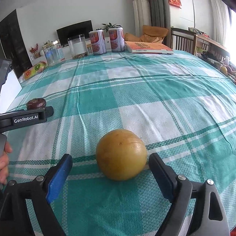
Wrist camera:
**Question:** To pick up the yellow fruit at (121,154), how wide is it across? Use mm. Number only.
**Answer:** 45

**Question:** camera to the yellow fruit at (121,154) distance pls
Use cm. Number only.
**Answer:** 8.4

